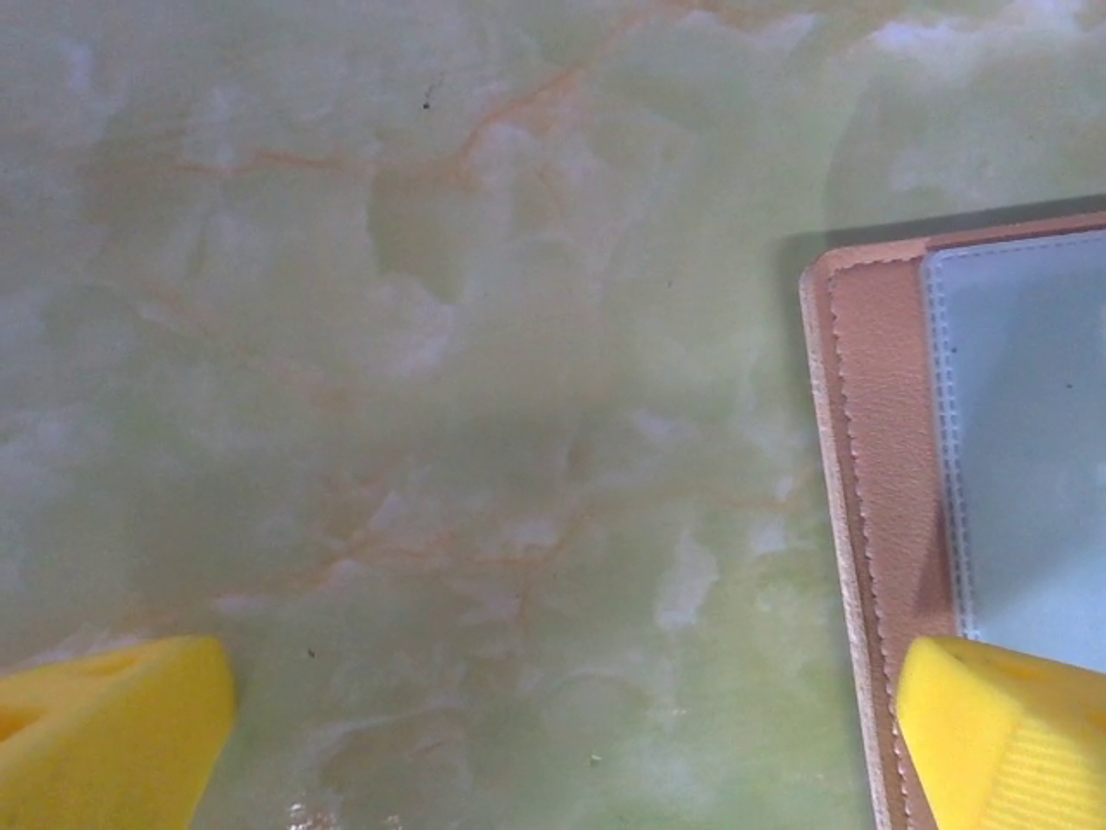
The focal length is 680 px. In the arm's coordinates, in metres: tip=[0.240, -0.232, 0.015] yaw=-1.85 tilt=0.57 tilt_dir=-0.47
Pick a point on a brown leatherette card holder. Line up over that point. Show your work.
Brown leatherette card holder: pixel (861, 293)
Spot straight below the gripper: (557, 619)
Offset right in the picture ≈ 0.046 m
Offset up in the picture ≈ 0.050 m
Picture right, in the arm's axes = (cos(yaw), sin(yaw)) = (cos(-1.85), sin(-1.85)) = (-0.276, -0.961)
Picture up, in the arm's axes = (-sin(yaw), cos(yaw)) = (0.961, -0.276)
Move = offset right × picture right + offset up × picture up = 0.046 × (-0.276, -0.961) + 0.050 × (0.961, -0.276) = (0.035, -0.058) m
Goal = tip + move = (0.240, -0.232) + (0.035, -0.058) = (0.275, -0.290) m
Length of the move = √(0.035² + (-0.058)²) = 0.068 m
Lined up before the move (within 0.02 m)? 0.068 ≥ 0.02, so no
